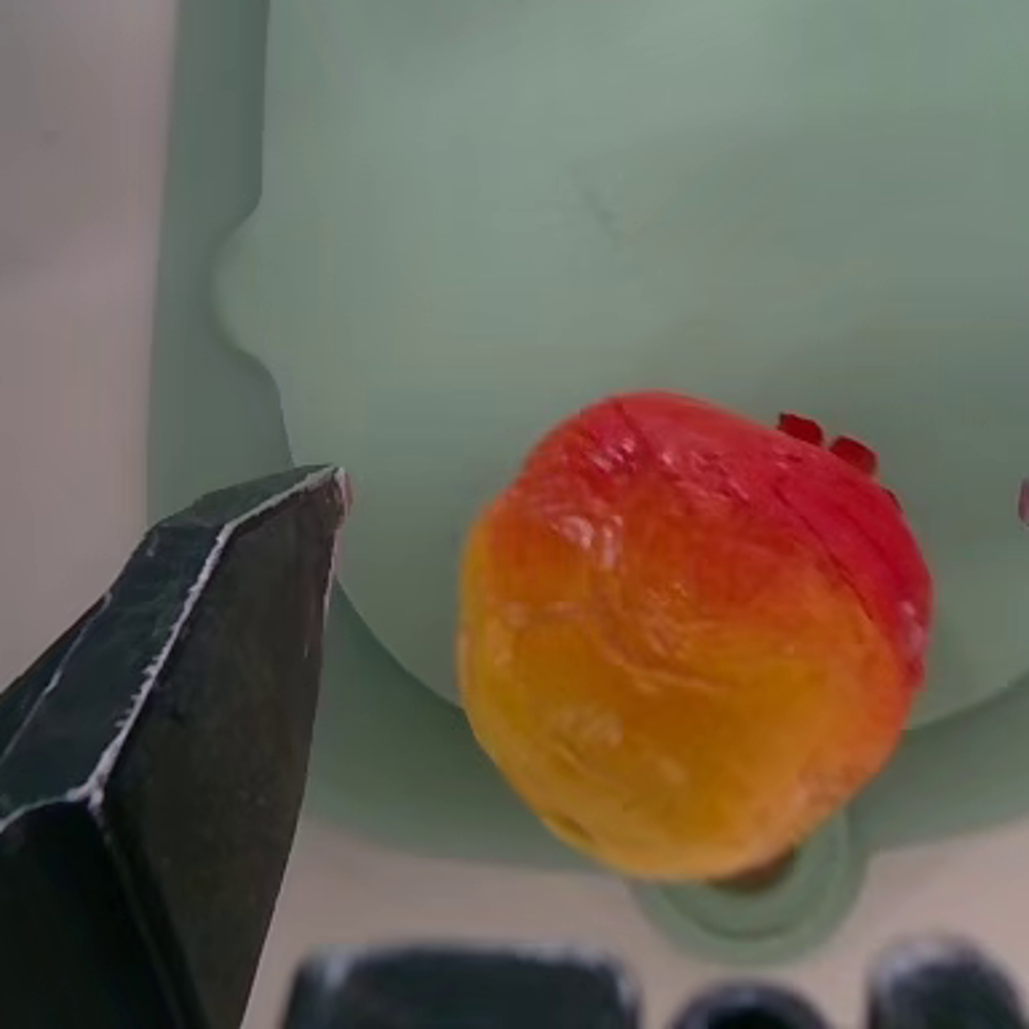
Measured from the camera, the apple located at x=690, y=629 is 12.8 cm away.
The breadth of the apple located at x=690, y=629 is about 6.2 cm.
